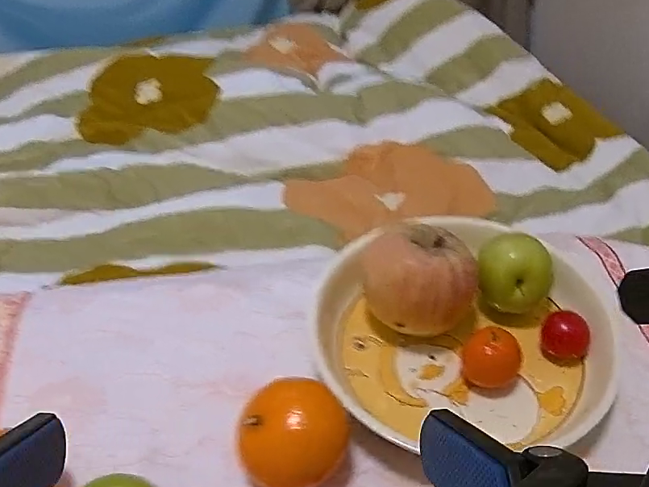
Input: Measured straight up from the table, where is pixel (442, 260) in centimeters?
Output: 6.7
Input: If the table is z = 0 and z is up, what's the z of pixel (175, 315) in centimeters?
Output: 0.0
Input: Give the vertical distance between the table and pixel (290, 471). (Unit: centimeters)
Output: 3.3
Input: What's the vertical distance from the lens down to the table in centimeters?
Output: 29.7
